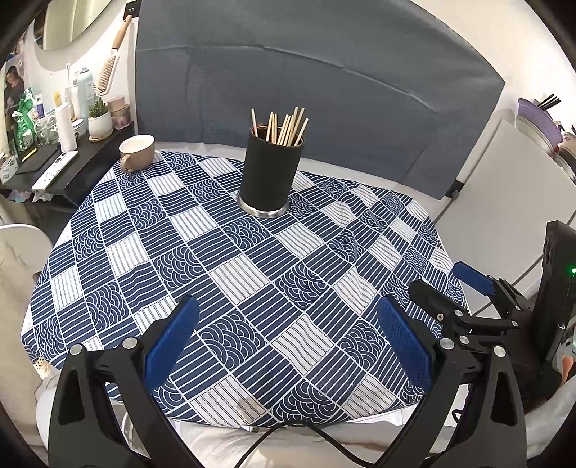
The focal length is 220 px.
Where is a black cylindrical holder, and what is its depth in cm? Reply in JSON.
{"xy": [269, 172], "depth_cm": 39.0}
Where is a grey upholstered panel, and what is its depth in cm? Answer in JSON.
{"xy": [324, 94], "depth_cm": 50.5}
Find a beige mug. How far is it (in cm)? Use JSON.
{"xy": [137, 152], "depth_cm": 41.6}
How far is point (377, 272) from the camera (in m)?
0.43
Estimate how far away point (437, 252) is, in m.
0.53
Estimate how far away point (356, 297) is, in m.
0.38
